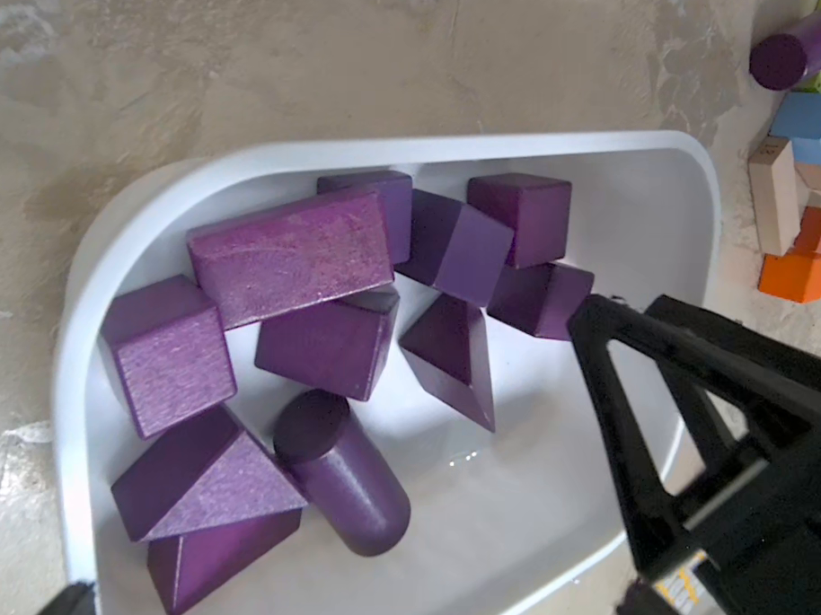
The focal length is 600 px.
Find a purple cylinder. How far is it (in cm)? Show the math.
Location: (339, 470)
Edges: (293, 400), (389, 549)
Size in the image = sqrt((389 - 293)**2 + (549 - 400)**2) = 177 px
Actual size ~ 6.5 cm
Depth = focal length * actual size / size in the image = 600 * 6.5 / 177 = 22.0 cm
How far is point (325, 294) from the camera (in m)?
0.188
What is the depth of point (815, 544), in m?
0.139
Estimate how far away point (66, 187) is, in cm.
16.6
